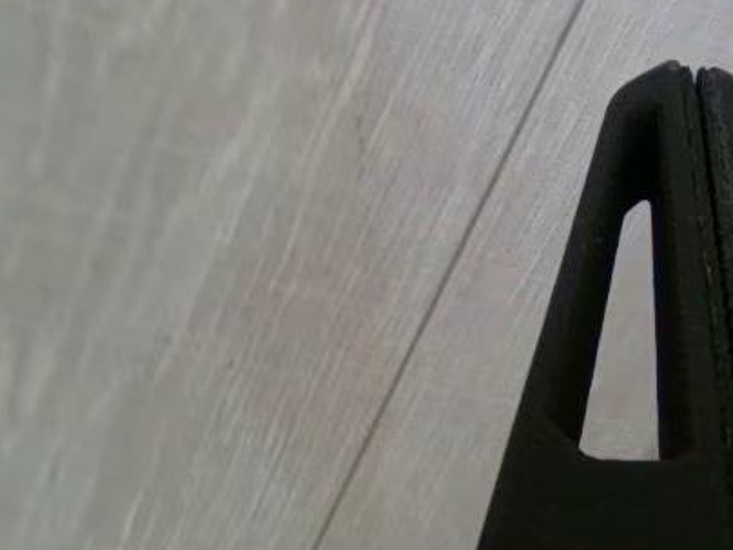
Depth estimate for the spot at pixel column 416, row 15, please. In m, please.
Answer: The camera is 0.251 metres from the spot at pixel column 416, row 15.
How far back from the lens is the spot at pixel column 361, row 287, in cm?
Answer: I'd estimate 29.3 centimetres.
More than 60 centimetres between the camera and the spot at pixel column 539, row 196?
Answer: No.
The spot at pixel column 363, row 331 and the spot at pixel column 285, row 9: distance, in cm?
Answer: It comes to 8.9 centimetres.
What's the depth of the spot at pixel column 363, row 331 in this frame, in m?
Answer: Depth: 0.301 metres.
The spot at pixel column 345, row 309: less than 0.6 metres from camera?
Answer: Yes.
